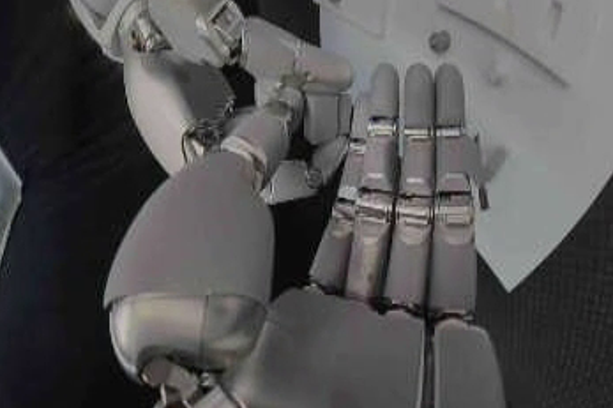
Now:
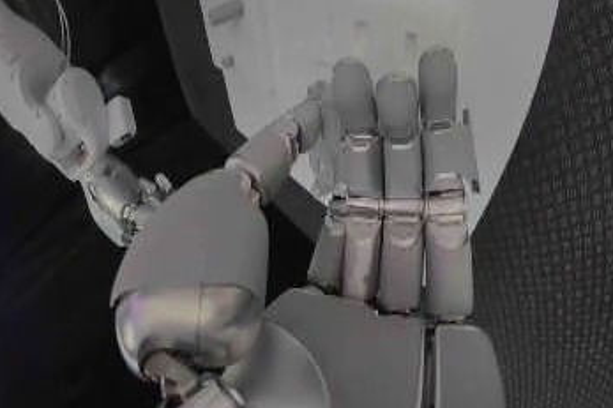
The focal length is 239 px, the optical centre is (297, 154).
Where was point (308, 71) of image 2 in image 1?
[431, 19]
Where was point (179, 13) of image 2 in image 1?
out of view
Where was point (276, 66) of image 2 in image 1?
[393, 8]
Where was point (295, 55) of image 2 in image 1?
out of view
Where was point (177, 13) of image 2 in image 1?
out of view
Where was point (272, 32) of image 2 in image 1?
out of view
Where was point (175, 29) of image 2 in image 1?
out of view
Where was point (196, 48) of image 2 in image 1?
out of view
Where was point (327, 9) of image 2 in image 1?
out of view
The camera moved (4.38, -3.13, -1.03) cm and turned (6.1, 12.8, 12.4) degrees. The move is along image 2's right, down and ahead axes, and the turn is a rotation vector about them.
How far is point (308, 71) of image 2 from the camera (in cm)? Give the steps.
Same point in image 1: (431, 19)
Lens distortion: too large to triangulate
Depth ≈ 21.7 cm
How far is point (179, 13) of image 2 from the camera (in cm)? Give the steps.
Same point in image 1: out of view, so can't triangulate
Depth ≈ 41.4 cm
